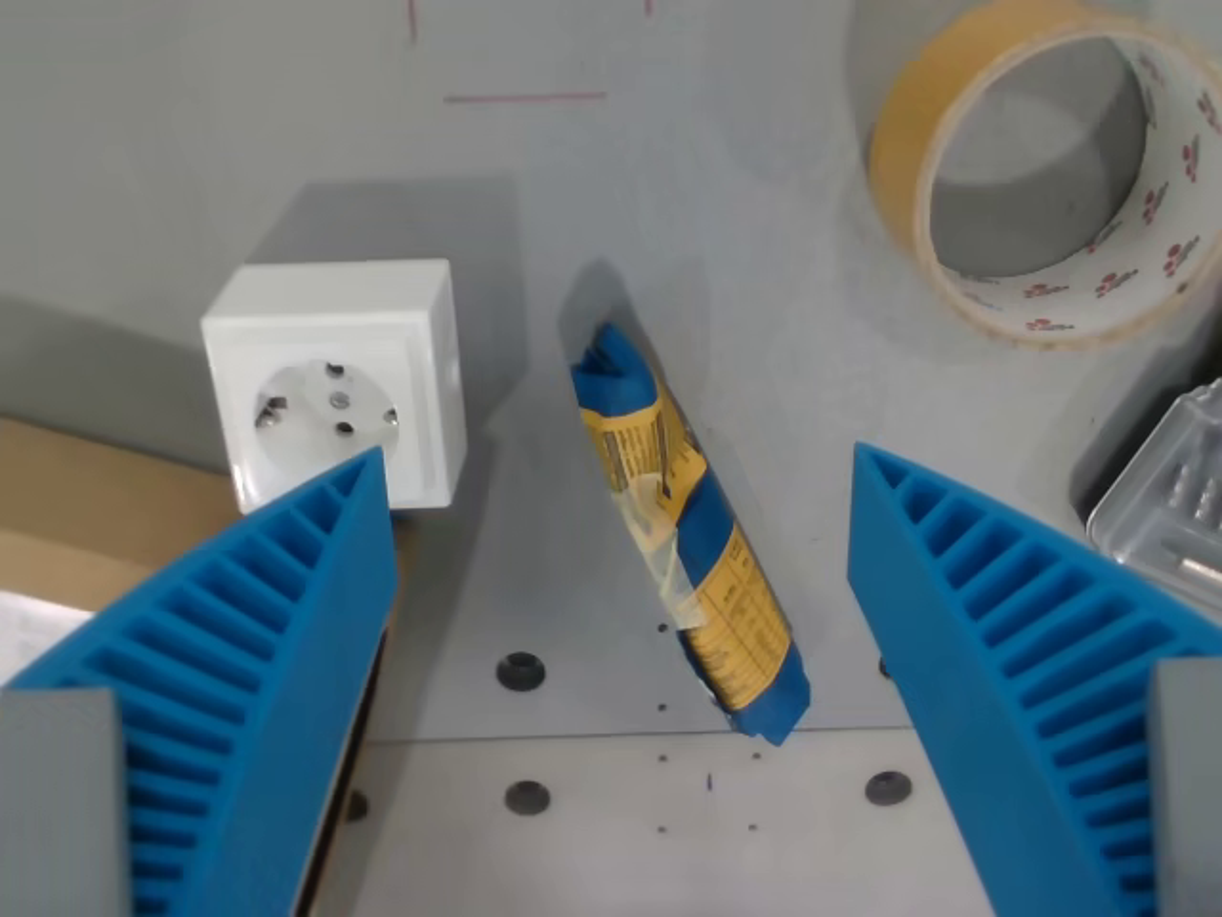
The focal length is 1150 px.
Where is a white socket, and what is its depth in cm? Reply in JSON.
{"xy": [333, 358], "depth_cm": 31.2}
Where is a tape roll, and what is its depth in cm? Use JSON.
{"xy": [1152, 256], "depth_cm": 32.2}
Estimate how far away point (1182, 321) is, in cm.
36.5
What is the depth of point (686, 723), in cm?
43.3
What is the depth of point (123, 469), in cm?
36.3
